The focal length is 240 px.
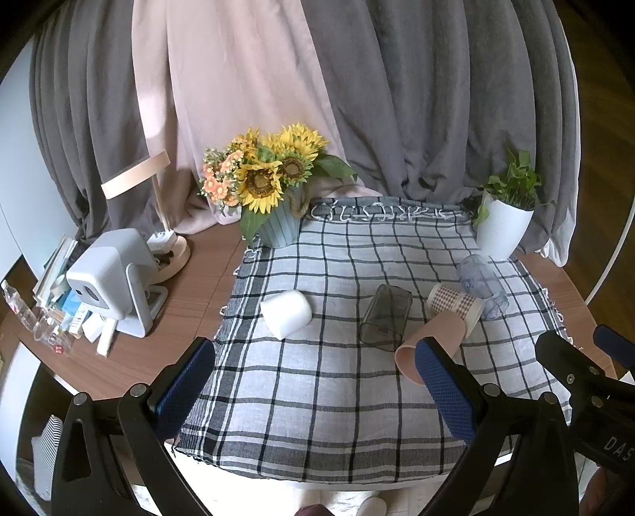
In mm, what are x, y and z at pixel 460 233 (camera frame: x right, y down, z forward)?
(400, -97, 578)

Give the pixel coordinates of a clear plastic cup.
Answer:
(480, 284)

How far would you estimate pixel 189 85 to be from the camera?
39.8cm

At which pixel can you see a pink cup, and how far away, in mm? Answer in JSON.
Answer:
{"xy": [444, 330], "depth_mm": 307}

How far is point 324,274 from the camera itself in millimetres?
501

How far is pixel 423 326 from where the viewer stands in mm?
329

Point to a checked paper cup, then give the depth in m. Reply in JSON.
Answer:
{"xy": [457, 304], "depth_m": 0.344}

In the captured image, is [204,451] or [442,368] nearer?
[442,368]

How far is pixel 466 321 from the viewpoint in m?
0.323

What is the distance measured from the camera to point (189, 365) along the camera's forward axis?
82 millimetres

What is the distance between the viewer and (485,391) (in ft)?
0.203

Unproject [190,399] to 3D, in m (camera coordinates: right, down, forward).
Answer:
(-0.049, 0.051, 0.077)

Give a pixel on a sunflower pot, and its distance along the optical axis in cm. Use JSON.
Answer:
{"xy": [278, 228], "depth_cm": 54.3}

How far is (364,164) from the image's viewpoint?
63.1 cm

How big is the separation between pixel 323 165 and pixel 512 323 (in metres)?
0.523

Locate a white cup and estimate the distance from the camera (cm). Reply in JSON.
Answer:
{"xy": [287, 314], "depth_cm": 36.9}

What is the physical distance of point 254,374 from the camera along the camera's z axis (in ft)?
1.133

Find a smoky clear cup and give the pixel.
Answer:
(386, 318)

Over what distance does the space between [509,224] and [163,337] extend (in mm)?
780

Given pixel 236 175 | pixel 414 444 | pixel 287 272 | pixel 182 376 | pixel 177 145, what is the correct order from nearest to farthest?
pixel 182 376, pixel 414 444, pixel 236 175, pixel 287 272, pixel 177 145

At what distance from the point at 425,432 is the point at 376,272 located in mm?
325

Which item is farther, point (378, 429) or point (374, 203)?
point (374, 203)

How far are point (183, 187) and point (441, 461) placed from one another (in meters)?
0.881
